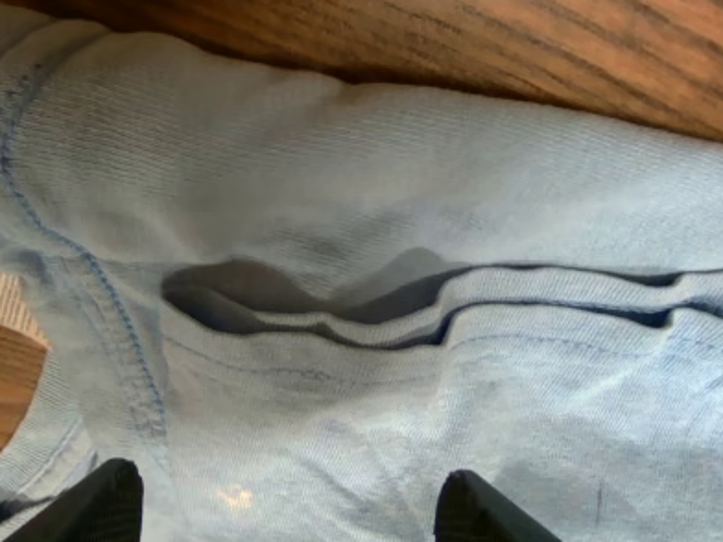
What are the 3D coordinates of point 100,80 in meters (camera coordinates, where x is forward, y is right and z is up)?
(0.093, -0.042, 0.031)

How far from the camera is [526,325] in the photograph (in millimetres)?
132

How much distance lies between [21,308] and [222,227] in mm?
64

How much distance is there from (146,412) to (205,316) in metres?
0.034

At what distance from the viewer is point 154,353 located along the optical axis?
5.19 inches

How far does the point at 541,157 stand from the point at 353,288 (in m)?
0.044

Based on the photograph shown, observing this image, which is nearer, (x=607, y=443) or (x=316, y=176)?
(x=316, y=176)

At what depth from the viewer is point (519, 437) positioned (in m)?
0.151

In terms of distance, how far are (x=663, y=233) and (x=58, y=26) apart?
0.117 m

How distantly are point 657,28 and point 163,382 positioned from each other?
120 mm

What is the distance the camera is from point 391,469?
152mm

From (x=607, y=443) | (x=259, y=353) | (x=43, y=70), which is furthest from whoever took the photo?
(x=607, y=443)

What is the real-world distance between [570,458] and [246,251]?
0.099 meters

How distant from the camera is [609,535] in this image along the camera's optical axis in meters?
0.167

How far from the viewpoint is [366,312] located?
13.0 centimetres

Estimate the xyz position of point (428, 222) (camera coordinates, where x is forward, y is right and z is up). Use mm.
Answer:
(115, 12, 9)

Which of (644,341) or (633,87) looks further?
(644,341)

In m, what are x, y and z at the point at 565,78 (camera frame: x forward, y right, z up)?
(0.111, 0.036, 0.034)

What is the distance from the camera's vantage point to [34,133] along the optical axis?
9.4 centimetres

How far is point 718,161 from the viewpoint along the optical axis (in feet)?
0.392

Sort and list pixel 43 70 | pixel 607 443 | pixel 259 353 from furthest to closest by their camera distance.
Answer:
pixel 607 443, pixel 259 353, pixel 43 70

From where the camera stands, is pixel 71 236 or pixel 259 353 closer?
pixel 71 236

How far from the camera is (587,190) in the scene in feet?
0.378
